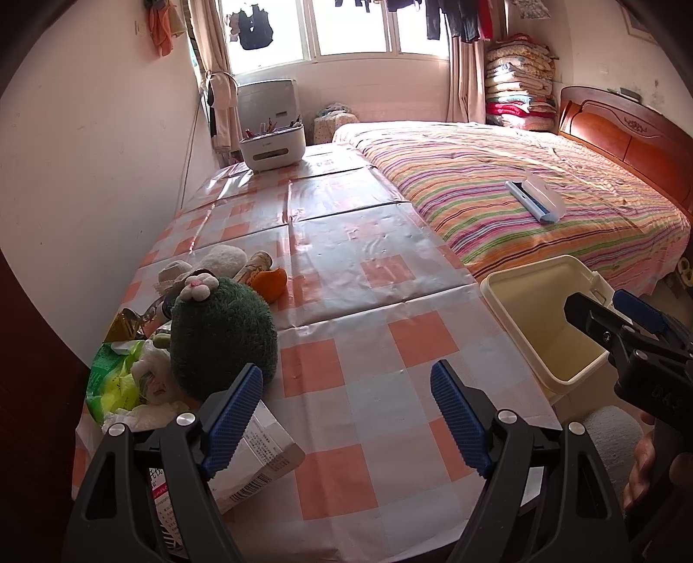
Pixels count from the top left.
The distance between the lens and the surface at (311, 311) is 0.297 meters.
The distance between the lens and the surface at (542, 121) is 1.545 meters.
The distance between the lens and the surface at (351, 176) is 0.610 meters.
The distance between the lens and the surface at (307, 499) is 0.154 meters.
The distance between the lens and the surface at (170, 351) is 0.179 meters.
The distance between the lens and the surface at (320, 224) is 0.444 meters.
